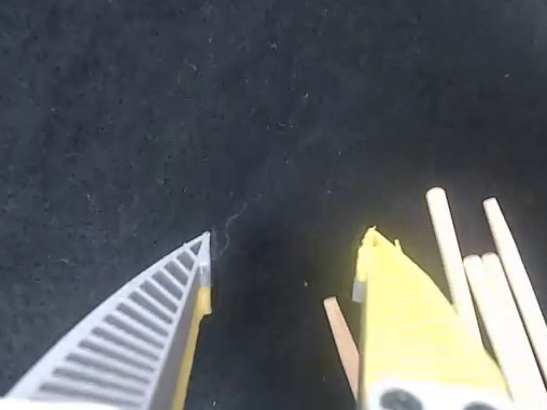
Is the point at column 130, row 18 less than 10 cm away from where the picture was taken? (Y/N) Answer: N
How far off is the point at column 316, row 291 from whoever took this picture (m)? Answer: 0.151 m
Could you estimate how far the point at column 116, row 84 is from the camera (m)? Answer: 0.142 m
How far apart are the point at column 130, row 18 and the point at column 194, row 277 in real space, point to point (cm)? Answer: 8.1 cm
